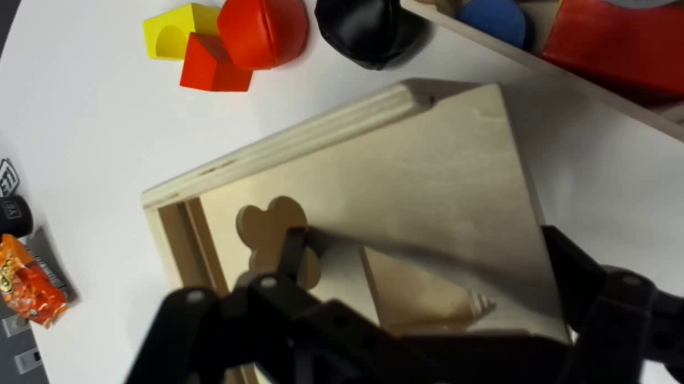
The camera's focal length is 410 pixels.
- the spot at pixel (491,74) further than 0.6 m from cam
Reply YES or NO.
- NO.
- What's the camera depth reading for the lid at (415,154), in m? Reply in plain English.
- About 0.139 m from the camera.
- What's the depth of the spot at pixel (129,251) in this frame, in m? Reply in plain English.
- Maybe 0.467 m.
- Depth estimate for the spot at pixel (270,160), please. Measure in m. Reply in plain English.
- 0.151 m, roughly.
- What depth would a depth sensor at the camera report for the spot at pixel (676,110), in m? Reply in plain English.
- About 0.152 m.
